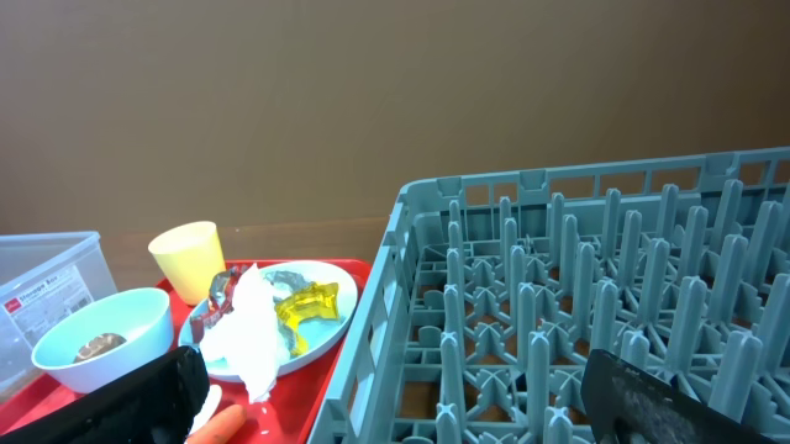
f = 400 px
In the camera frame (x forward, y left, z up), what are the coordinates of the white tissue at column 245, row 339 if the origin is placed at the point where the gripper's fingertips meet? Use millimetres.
[245, 125, -67]
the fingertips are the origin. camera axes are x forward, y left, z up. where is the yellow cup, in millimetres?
[345, 226, 4]
